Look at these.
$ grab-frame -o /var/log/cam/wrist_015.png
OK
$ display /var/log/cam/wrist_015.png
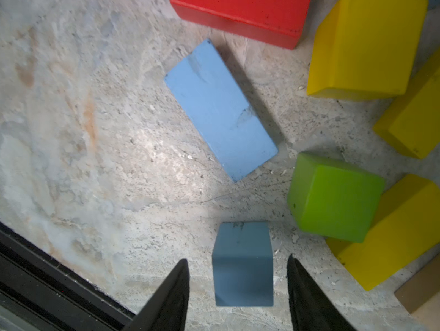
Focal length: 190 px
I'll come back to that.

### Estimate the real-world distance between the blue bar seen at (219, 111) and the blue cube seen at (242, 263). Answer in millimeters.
71

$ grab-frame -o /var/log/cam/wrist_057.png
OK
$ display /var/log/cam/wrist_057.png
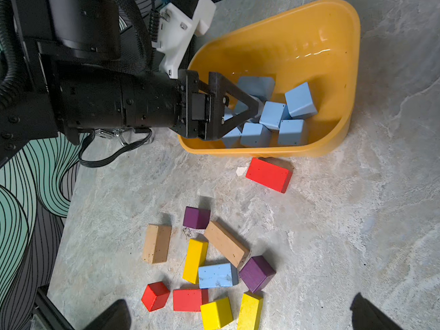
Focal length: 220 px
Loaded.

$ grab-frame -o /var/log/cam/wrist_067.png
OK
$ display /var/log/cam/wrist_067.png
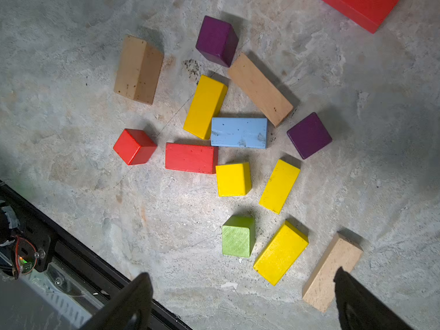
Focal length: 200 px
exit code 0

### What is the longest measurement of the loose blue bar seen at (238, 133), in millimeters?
60

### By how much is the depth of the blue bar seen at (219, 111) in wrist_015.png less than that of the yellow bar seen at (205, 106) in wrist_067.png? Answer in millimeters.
123

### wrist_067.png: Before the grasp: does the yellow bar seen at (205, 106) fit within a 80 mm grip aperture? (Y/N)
Y.

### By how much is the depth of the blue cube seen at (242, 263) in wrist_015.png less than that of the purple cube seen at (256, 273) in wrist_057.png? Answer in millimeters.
182

